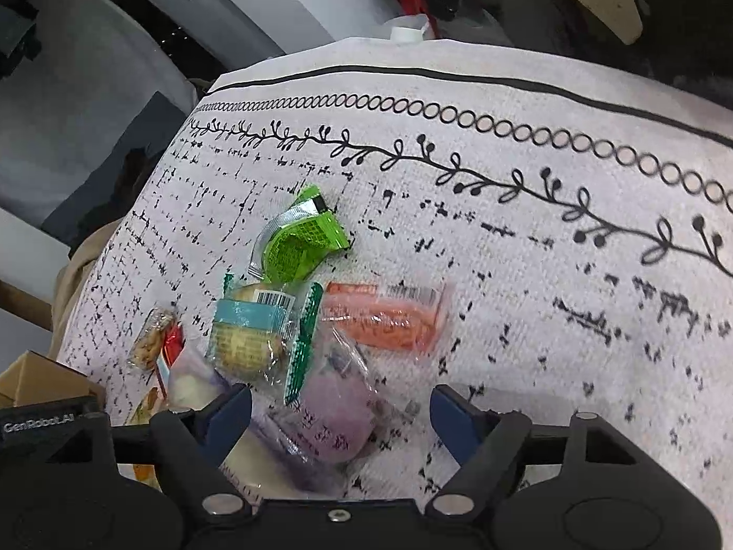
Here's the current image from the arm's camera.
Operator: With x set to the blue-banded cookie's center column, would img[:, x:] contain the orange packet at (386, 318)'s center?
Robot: yes
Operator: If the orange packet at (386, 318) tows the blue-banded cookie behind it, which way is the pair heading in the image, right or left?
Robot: right
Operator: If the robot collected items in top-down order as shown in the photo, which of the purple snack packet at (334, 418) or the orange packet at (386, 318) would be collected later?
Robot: the purple snack packet
